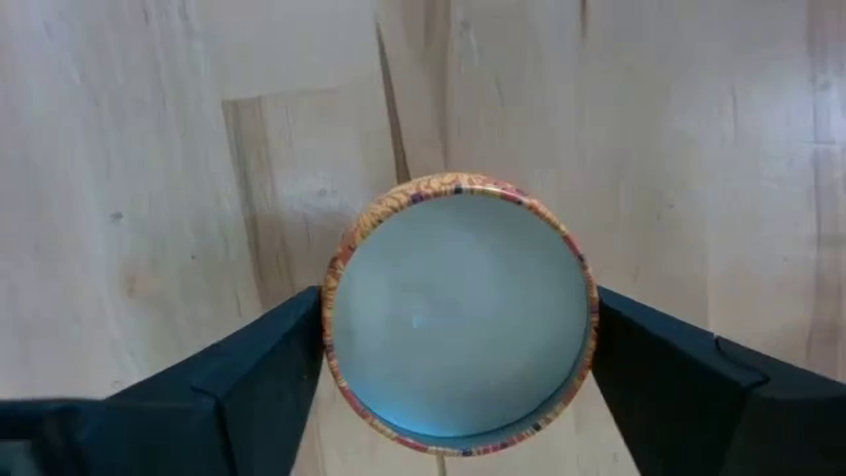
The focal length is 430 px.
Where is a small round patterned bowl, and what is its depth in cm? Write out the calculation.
Location: (459, 315)
Edge pixels: (391, 438), (527, 194)
Apparent size = √((527 − 391)² + (438 − 194)²) = 279 px
Physical size ≈ 6.0 cm
Depth = focal length × physical size ÷ apparent size = 430 × 6.0 ÷ 279 = 9.2 cm
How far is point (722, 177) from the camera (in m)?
0.12
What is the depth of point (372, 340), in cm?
9.5
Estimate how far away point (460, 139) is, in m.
0.12
